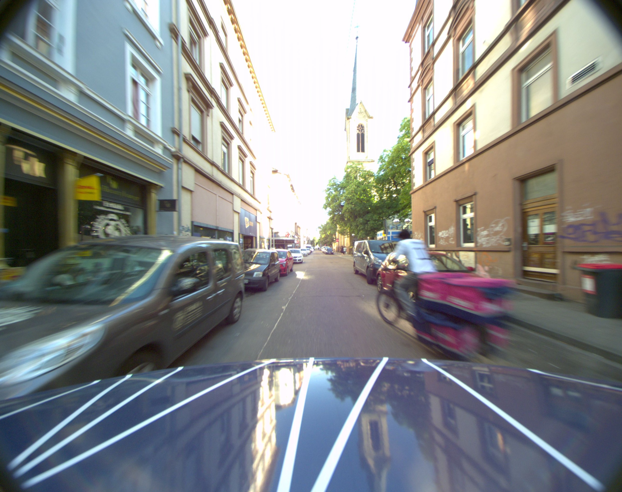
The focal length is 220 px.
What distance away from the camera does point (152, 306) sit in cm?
230

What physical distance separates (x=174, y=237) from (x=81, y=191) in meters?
3.42

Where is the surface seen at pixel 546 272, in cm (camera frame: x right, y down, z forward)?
(669, 68, 625)

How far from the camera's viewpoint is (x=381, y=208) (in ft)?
82.9

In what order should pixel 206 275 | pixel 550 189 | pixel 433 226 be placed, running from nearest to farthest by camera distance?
pixel 206 275 < pixel 550 189 < pixel 433 226

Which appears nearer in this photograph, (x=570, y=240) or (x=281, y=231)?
(x=570, y=240)

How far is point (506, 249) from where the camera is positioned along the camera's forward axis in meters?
7.36

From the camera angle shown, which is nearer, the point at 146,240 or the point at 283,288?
the point at 146,240

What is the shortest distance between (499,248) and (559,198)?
2.38 m

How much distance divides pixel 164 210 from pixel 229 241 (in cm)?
642

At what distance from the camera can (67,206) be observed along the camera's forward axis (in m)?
4.66

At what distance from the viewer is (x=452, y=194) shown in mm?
10212

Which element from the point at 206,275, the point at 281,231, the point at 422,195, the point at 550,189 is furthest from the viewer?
the point at 281,231

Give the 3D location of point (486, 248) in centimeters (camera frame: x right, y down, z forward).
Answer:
(656, -2, 823)

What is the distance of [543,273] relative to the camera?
249 inches

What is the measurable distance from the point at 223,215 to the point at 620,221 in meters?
14.0

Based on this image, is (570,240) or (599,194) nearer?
(599,194)

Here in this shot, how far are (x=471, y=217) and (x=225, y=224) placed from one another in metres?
12.3

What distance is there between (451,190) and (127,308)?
12100mm

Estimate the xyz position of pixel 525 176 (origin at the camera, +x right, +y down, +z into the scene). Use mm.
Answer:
(6466, -2173, 6631)

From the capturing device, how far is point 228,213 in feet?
43.1

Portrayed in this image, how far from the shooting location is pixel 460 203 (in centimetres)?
958

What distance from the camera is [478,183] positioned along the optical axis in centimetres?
854
